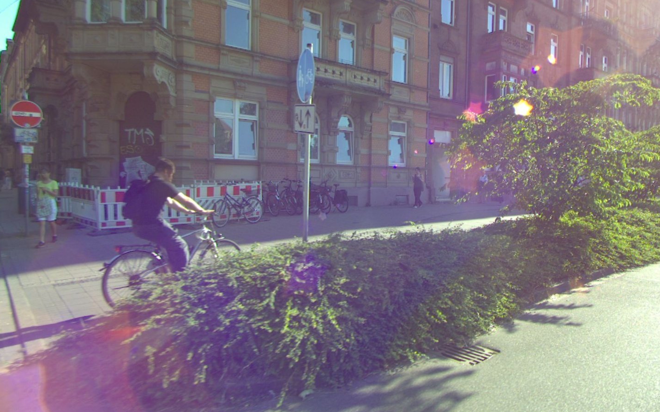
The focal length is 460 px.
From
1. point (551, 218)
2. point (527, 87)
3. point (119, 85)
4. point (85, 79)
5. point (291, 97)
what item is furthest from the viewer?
point (291, 97)

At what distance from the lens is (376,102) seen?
1839 centimetres

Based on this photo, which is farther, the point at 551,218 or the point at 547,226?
the point at 551,218

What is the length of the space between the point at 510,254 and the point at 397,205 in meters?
12.4

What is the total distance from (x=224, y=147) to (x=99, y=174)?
3.95 meters

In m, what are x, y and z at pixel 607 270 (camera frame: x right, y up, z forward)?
(4.56, -1.02, 7.37)

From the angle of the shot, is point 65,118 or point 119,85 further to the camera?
point 65,118

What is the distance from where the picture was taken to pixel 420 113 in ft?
69.5

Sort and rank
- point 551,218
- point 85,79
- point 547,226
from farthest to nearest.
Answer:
point 85,79, point 551,218, point 547,226

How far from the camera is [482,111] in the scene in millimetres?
9524

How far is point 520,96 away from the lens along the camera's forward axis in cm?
770

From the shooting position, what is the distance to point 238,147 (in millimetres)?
16048

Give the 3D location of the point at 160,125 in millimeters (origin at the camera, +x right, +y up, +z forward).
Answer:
(-5410, 2499, 14891)

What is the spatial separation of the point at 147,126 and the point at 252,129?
3506 millimetres

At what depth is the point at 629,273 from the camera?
735 centimetres

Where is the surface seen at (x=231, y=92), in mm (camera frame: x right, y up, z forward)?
(-3336, 3707, 15599)

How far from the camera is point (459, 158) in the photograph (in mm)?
8936

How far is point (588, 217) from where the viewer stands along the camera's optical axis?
939 centimetres

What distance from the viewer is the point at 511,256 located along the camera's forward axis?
6.20 meters

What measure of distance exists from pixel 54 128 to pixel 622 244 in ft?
78.1

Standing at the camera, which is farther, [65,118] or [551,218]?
[65,118]

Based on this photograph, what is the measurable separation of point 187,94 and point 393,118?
937cm

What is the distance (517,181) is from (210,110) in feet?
33.5
